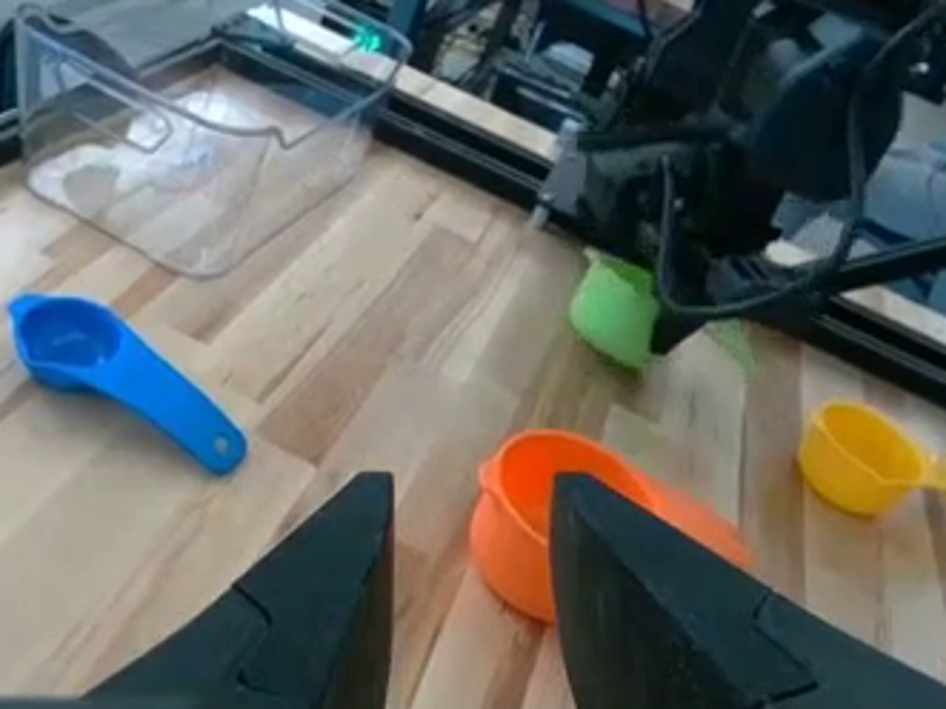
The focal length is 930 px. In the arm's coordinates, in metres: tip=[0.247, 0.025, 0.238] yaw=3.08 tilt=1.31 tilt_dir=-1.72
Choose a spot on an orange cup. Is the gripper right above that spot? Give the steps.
Orange cup: at (498, 521)
Where the gripper would land: below the picture
Offset right in the picture ≈ 0.101 m
Offset up in the picture ≈ 0.224 m
Picture right, in the arm's axes = (cos(yaw), sin(yaw)) = (cos(3.08), sin(3.08)) = (-0.998, 0.062)
Picture up, in the arm's axes = (-sin(yaw), cos(yaw)) = (-0.062, -0.998)
Move = offset right × picture right + offset up × picture up = 0.101 × (-0.998, 0.062) + 0.224 × (-0.062, -0.998) = (-0.115, -0.217) m
Goal = tip + move = (0.247, 0.025) + (-0.115, -0.217) = (0.132, -0.192) m
Distance to move = √((-0.115)² + (-0.217)²) = 0.246 m
Lined up (within 0.02 m)? 0.246 ≥ 0.02, so no
